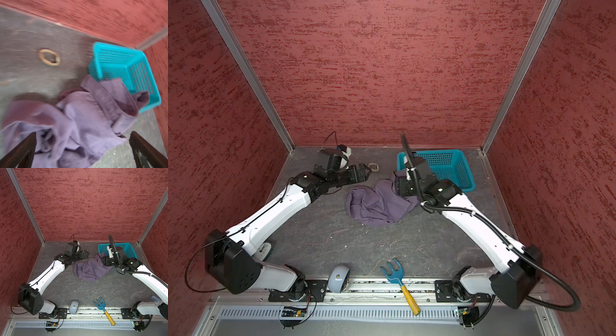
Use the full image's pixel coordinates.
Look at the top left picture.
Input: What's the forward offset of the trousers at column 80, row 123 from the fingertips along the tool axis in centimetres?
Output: 12.4
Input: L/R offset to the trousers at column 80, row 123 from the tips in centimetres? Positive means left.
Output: 0.4
